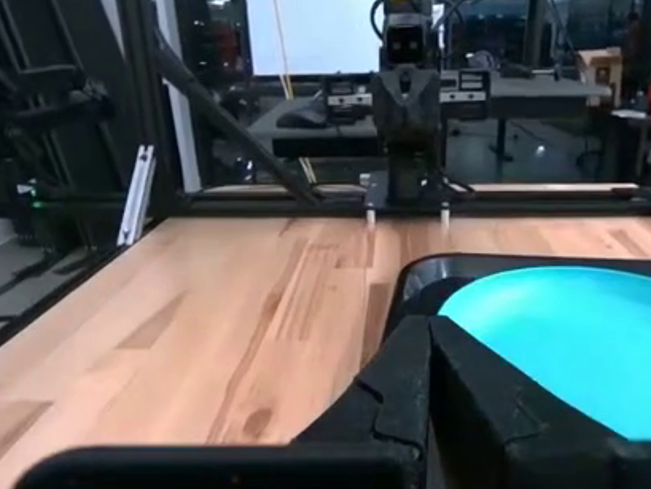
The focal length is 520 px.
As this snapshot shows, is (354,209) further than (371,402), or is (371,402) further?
(354,209)

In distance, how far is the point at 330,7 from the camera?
2.919m

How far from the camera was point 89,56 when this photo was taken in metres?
2.967

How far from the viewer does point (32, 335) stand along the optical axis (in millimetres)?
497

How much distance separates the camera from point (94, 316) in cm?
52.3

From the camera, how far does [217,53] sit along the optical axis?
11.765 feet

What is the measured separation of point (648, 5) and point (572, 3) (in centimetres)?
45.1

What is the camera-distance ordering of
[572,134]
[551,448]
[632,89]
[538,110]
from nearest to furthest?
1. [551,448]
2. [538,110]
3. [632,89]
4. [572,134]

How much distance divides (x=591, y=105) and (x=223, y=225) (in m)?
0.797

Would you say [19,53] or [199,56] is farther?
[199,56]

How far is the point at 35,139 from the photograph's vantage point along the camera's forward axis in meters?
0.859

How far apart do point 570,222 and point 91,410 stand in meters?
0.619

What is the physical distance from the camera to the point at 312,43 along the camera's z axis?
3.015 meters

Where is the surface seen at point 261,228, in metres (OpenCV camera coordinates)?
(-0.086, -0.022, 0.736)

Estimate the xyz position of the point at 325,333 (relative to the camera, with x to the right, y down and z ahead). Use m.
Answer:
(0.002, 0.080, 0.466)

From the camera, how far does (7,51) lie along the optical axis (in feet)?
8.396

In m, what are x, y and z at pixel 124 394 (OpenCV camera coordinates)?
(-0.149, 0.113, 0.406)

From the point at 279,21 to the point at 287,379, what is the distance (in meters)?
2.954

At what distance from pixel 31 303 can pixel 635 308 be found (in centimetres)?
58.5

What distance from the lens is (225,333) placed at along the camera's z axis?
47.8 centimetres

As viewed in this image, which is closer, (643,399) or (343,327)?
(643,399)

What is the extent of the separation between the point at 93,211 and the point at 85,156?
2189mm

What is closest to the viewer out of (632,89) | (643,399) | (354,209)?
(643,399)
